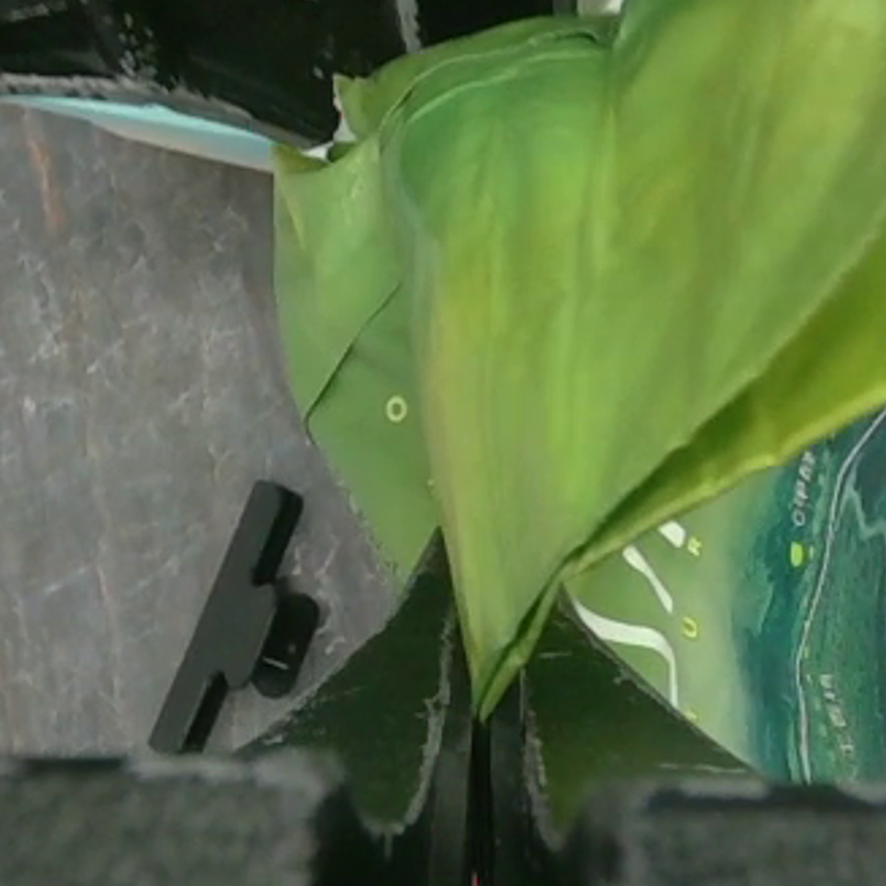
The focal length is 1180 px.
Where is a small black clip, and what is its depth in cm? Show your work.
Pixel: (258, 624)
Edges: (204, 611), (304, 653)
Span in the image = √((304 - 204)² + (653 - 611)²) = 108 px
True span ≈ 3.9 cm
Distance = focal length · true span / span in the image = 1180 · 3.9 / 108 = 42.6 cm
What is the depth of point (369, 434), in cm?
17.6
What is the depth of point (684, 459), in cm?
10.7
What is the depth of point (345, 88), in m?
0.18
